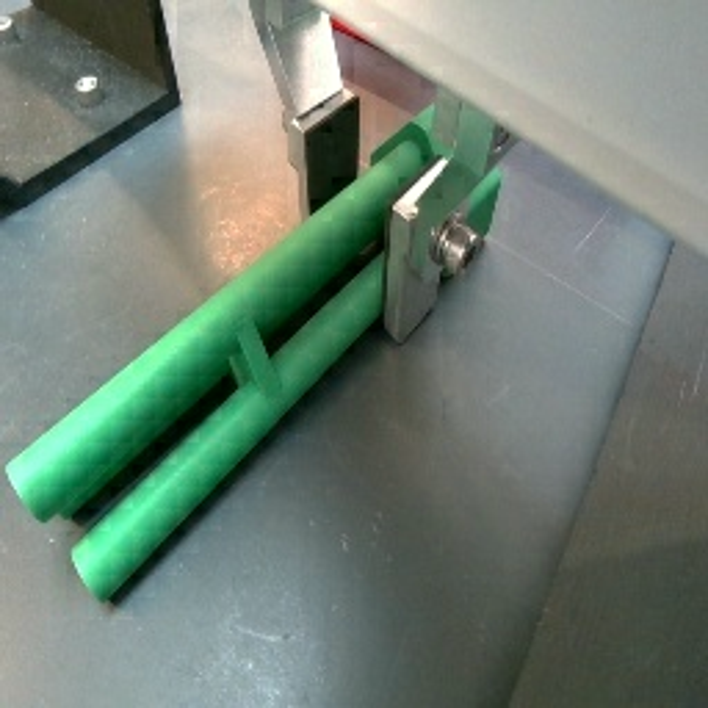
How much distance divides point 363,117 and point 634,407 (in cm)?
14.9

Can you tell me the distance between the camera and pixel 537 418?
0.13 metres

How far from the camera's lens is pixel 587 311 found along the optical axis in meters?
0.15

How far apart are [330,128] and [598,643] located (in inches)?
5.16

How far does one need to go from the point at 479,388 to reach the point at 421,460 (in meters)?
0.03

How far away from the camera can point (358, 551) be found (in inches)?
4.22

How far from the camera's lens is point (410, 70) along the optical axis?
231 millimetres

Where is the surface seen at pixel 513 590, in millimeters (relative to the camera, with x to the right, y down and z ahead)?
(40, 43, 104)

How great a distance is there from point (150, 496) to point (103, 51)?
0.649 feet

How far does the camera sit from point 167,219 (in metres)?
0.17

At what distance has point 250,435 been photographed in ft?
0.37

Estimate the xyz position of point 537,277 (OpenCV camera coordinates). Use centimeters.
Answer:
(7.0, -2.1, 15.6)

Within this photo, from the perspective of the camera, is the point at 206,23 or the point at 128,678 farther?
the point at 206,23

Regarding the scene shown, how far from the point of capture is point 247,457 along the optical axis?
119 millimetres

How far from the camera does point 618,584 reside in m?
0.09

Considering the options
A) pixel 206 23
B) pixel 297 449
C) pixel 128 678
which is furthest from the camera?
pixel 206 23

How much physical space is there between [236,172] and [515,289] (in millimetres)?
118

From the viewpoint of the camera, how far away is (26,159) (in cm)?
17.2

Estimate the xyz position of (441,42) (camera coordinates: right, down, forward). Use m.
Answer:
(0.017, -0.041, 0.075)

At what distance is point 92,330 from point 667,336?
17.7 cm

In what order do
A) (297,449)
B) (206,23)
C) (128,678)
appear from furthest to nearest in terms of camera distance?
1. (206,23)
2. (297,449)
3. (128,678)

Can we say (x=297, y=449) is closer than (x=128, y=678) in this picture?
No

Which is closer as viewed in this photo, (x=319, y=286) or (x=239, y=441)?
(x=239, y=441)
